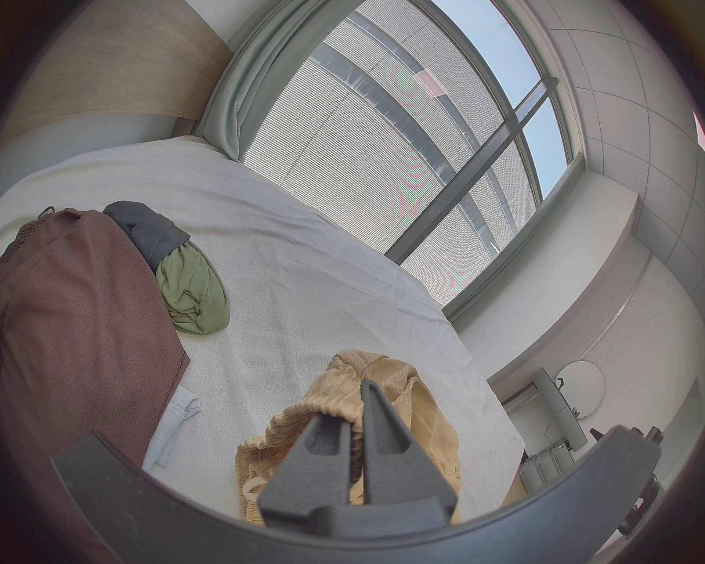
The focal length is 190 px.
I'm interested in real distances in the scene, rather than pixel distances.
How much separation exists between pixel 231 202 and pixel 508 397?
8.901 ft

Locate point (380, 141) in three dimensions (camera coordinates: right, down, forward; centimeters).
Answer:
(17.5, -88.1, 100.7)

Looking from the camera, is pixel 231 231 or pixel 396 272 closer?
pixel 231 231

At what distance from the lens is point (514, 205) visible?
141.9cm

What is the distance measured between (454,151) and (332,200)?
1.01 meters

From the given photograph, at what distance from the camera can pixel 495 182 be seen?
4.108ft

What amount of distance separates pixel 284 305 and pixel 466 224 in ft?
5.39

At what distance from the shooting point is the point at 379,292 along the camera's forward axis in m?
0.75

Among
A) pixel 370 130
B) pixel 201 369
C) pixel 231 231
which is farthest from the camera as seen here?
pixel 370 130

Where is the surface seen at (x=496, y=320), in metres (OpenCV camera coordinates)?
(1.470, 0.380, 1.619)

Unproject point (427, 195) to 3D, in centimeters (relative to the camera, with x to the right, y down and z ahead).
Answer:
(58.7, -67.4, 133.3)

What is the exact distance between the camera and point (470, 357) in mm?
1004

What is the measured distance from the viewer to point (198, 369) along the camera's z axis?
0.17m

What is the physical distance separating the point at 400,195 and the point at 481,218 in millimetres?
813

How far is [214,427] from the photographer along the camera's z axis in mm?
141

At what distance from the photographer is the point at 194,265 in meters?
0.23

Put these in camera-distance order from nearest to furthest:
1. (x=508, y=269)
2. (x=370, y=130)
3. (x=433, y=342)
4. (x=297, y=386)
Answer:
1. (x=297, y=386)
2. (x=433, y=342)
3. (x=370, y=130)
4. (x=508, y=269)

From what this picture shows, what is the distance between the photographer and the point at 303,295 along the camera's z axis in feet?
1.36

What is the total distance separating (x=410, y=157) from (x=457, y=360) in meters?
1.26

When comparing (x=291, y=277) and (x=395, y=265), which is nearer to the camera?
(x=291, y=277)

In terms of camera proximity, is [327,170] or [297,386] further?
[327,170]

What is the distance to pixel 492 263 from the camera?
65.22 inches

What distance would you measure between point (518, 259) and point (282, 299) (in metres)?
2.30
